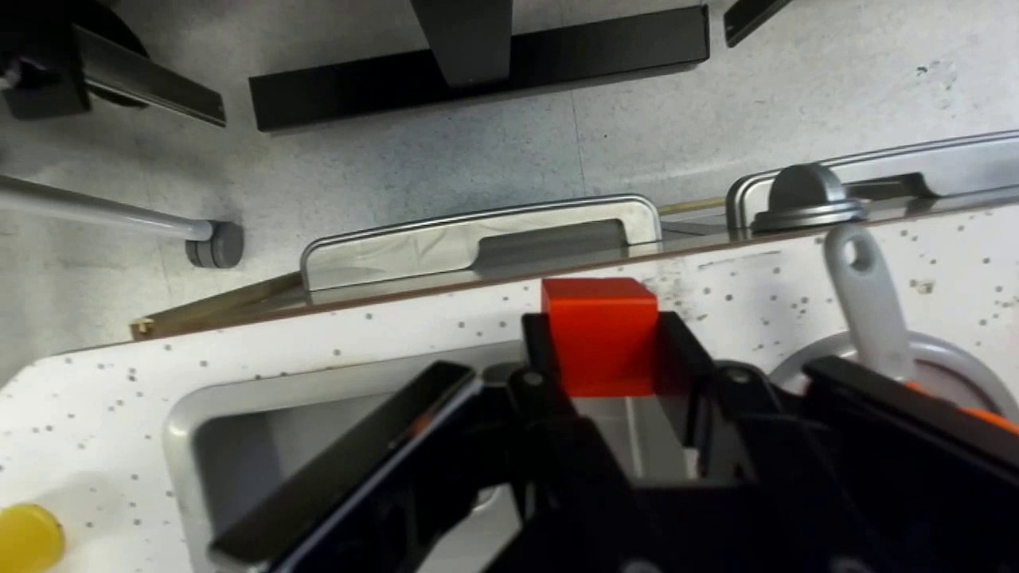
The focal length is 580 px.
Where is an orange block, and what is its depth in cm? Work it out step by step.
Location: (599, 309)
Edges: (600, 278), (600, 396)
Size in the image = 396 - 278 = 118 px
Physical size ≈ 3.6 cm
Distance = focal length × physical size / size in the image = 580 × 3.6 / 118 = 17.7 cm
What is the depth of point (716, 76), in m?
0.794
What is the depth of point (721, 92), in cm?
79.7
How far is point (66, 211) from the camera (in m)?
0.640
